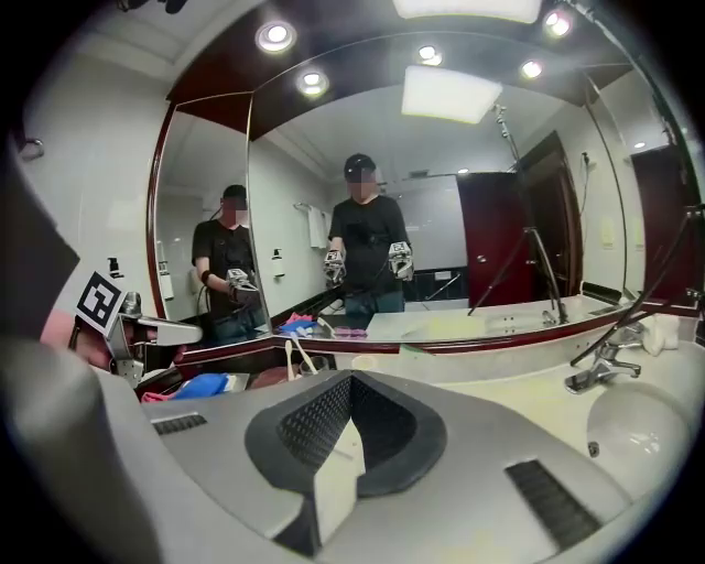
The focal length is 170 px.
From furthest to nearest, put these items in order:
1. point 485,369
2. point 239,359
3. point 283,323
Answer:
point 283,323 > point 239,359 > point 485,369

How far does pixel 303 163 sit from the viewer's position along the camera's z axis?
1.280 metres

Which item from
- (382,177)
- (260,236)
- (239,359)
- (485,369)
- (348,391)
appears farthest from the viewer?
(382,177)

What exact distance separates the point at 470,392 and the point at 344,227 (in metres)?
1.030

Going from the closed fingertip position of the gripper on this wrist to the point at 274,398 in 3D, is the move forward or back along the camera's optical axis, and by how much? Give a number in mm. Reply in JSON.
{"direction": "back", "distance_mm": 39}

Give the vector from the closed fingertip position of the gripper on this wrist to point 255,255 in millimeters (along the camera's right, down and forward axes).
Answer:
(-326, -156, 393)

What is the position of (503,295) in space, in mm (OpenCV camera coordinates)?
(1486, 97, 1332)

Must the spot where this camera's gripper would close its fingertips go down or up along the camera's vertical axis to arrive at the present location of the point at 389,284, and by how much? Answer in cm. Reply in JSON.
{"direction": "up", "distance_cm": 6.1}

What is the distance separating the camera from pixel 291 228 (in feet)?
3.687

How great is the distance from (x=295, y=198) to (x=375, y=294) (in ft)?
3.157

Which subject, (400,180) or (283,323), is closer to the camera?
(283,323)

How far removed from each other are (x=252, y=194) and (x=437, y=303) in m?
2.565

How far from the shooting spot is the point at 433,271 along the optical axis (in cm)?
235.5

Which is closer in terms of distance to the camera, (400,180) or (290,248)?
(290,248)

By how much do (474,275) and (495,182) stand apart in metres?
0.990

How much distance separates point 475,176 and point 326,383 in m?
2.042

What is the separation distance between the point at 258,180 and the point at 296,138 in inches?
21.81

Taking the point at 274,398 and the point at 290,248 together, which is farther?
the point at 290,248

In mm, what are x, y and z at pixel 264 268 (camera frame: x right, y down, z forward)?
(-512, -101, 872)

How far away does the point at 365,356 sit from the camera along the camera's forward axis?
409 mm

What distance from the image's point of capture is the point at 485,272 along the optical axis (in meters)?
1.388

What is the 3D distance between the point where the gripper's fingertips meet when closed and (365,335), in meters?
0.636

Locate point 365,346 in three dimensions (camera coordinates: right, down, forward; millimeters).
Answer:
(27, 160, 424)

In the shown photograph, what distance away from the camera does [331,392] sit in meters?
0.083

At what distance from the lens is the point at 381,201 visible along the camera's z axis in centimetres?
98.7

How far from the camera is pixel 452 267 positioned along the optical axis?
223.6cm

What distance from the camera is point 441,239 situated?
219.3cm
